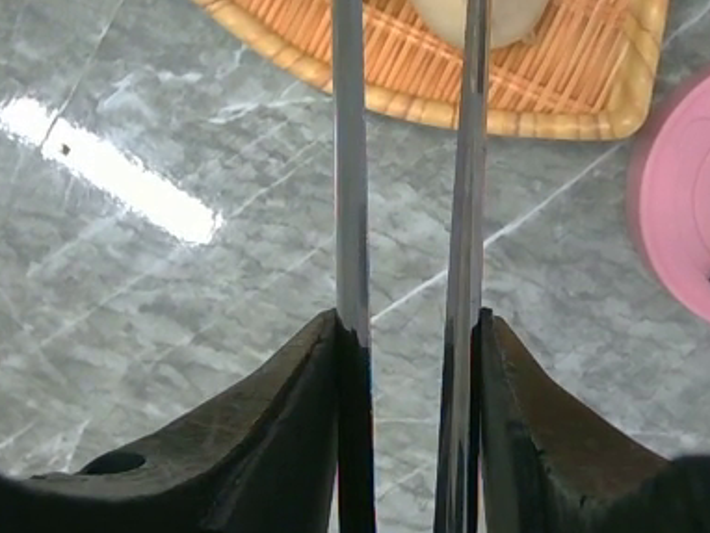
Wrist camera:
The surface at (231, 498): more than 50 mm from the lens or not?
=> yes
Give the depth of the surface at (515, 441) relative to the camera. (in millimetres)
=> 84 mm
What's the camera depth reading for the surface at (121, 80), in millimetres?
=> 319 mm
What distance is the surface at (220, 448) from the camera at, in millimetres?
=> 82 mm
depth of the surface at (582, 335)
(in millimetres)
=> 329 mm
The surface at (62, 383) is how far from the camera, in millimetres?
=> 356 mm
